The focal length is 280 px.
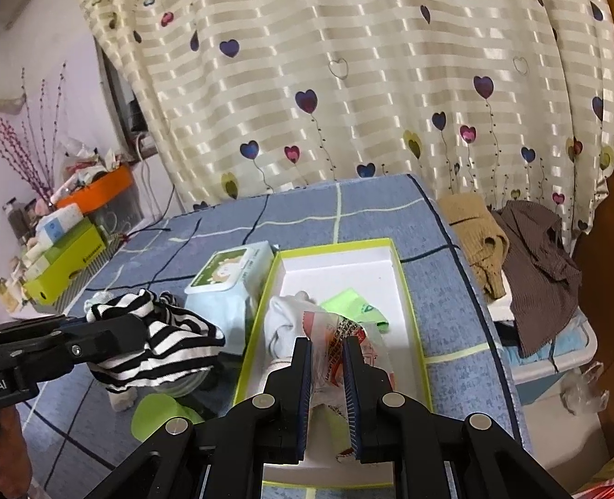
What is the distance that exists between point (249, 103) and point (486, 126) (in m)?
0.617

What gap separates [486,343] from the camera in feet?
0.697

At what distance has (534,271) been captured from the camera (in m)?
0.520

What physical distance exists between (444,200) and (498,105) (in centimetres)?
33.6

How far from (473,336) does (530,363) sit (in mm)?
461

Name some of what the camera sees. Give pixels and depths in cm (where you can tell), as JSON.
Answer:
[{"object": "tray", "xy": [410, 291]}, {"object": "bed", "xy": [371, 199], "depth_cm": 53.9}, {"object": "packet", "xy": [352, 307], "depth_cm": 29.7}, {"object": "bin", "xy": [559, 362], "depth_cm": 42.2}, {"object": "sock", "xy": [283, 323], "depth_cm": 23.4}]

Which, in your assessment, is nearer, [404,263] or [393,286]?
[393,286]

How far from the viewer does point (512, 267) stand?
0.542 metres

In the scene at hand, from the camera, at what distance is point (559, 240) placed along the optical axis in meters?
0.612

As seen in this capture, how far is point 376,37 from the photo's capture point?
1.665 feet

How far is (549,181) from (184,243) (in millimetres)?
985

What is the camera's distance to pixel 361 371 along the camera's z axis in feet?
0.304

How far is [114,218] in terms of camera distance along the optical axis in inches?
30.79

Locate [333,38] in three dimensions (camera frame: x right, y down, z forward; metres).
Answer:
(0.050, -0.478, 0.504)

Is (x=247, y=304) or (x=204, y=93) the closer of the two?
(x=247, y=304)

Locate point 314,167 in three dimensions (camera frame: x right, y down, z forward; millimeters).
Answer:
(17, -219, 738)

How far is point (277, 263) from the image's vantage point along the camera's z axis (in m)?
0.371

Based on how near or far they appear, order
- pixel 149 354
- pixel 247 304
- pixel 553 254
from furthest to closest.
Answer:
pixel 553 254
pixel 247 304
pixel 149 354
